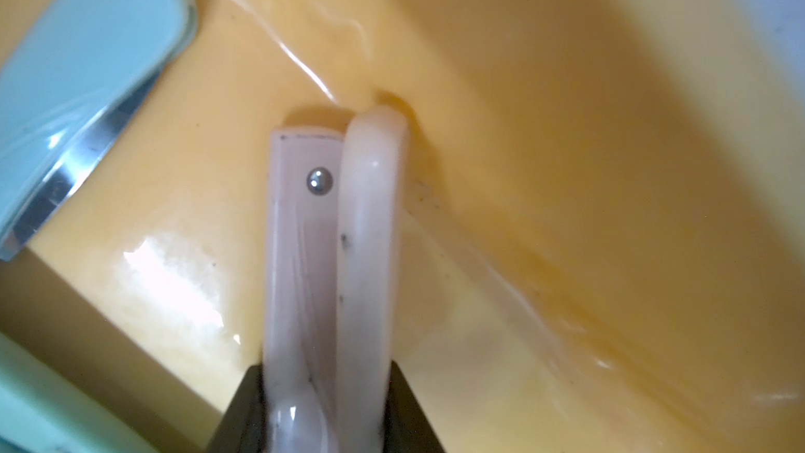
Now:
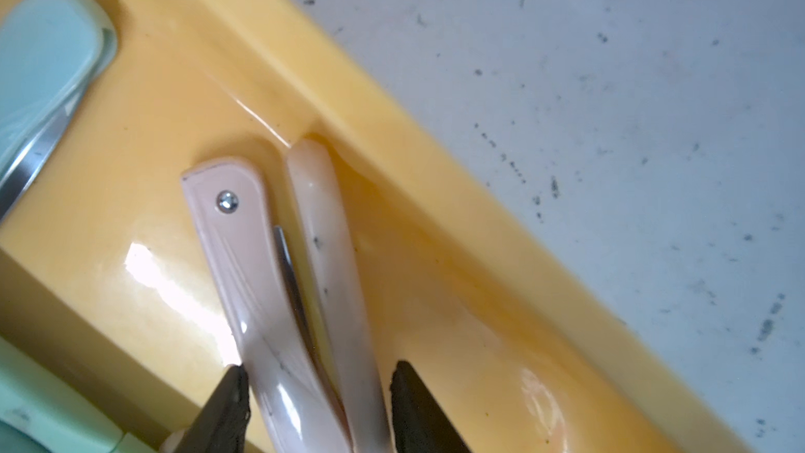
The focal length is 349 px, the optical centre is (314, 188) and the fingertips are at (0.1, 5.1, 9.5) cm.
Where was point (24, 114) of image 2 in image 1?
[84, 102]
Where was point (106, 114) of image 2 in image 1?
[176, 108]
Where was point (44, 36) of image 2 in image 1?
[118, 7]
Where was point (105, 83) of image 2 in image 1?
[178, 72]
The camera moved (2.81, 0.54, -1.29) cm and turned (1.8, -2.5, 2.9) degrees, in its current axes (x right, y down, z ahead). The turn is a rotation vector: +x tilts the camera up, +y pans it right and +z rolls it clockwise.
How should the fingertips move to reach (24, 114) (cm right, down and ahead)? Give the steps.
Match in image 1: (84, 102)
Lens distortion: small
With the camera's turn undone = (84, 102) rotated by (-1.8, 2.5, -2.9) degrees = (103, 127)
Disparity in x = 103 − 24 = 79 px
Pixels from centre = 103 − 314 = -211 px
Depth = (focal length × move right − pixels from centre × move ahead) ÷ disparity = (349 × 2.81 − (-211) × (-1.29)) ÷ 79 = (980.69 − 272.19) ÷ 79 = 708.5 ÷ 79 = 9.0 cm
Right of the camera = (x − centre x) × depth ÷ focal length = (24 − 314) × 9.0 ÷ 349 = -7.5 cm
Down from the camera = (y − centre y) × depth ÷ focal length = (114 − 188) × 9.0 ÷ 349 = -1.9 cm
Offset = (right, down, depth) − fingertips = (-7.5, -1.9, 9.0) − (0.1, 5.1, 9.5) = (-7.6, -7.0, -0.5) cm
If I closed now, would that point be between the fingertips? no
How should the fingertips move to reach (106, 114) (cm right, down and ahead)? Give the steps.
Match in image 1: (176, 108)
Lens distortion: small
With the camera's turn undone = (176, 108) rotated by (-1.8, 2.5, -2.9) degrees = (191, 127)
Disparity in x = 191 − 106 = 85 px
Pixels from centre = 191 − 314 = -123 px
Depth = (focal length × move right − pixels from centre × move ahead) ÷ disparity = (349 × 2.81 − (-123) × (-1.29)) ÷ 85 = (980.69 − 158.67) ÷ 85 = 822.02 ÷ 85 = 9.7 cm
Right of the camera ≈ -5.8 cm
Down from the camera ≈ -1.9 cm
Offset = (right, down, depth) − fingertips = (-5.8, -1.9, 9.7) − (0.1, 5.1, 9.5) = (-5.9, -7.0, 0.2) cm
If I closed now, would that point be between the fingertips? no
